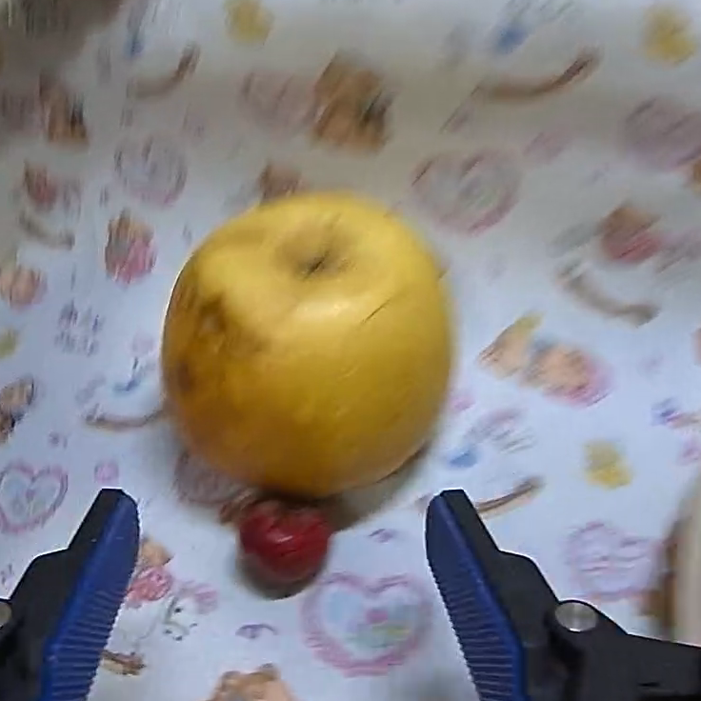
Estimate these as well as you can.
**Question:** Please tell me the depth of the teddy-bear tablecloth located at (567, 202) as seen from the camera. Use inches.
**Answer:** 7.0

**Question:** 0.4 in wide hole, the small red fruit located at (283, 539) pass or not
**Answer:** Nope.

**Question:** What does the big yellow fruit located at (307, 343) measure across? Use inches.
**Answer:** 3.2

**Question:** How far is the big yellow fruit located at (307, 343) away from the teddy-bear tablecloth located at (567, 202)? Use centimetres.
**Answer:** 11.0

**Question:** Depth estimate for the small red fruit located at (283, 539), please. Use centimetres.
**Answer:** 15.3

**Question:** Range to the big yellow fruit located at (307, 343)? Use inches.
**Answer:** 5.5

